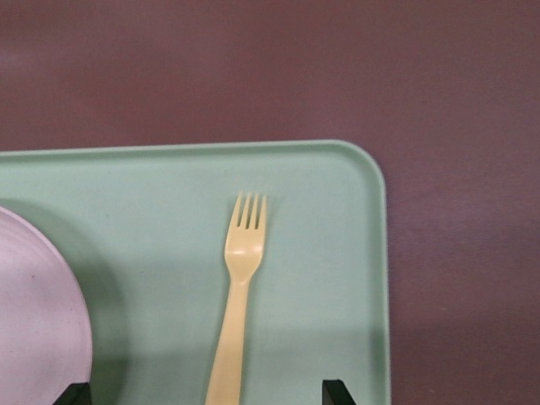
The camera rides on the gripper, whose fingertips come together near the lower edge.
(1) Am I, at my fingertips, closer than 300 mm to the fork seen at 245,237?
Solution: yes
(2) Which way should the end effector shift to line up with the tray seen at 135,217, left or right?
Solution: left
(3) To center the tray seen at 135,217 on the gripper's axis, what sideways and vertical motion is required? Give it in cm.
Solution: 5.4 left and 6.6 up
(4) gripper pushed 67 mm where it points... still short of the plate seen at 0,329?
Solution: yes
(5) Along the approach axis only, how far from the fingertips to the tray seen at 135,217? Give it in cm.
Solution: 10.8
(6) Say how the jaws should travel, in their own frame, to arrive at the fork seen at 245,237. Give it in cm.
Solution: 2.0 right, 5.3 up and 10.0 forward
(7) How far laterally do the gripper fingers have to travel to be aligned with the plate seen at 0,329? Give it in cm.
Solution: 14.4 left
